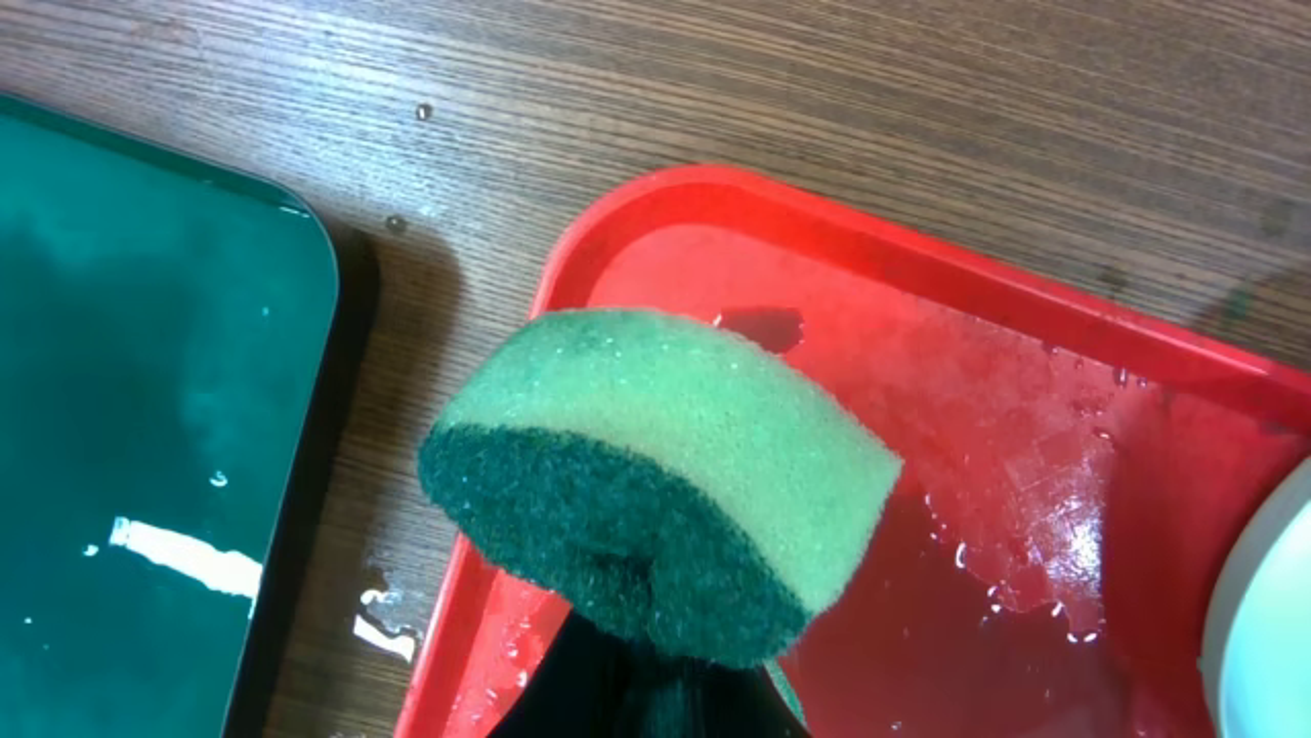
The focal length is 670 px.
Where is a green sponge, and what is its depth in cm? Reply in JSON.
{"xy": [648, 470], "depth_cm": 6.3}
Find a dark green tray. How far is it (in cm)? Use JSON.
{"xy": [189, 298], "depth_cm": 20.9}
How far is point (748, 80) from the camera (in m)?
0.198
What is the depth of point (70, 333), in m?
0.211
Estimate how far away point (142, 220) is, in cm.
20.6
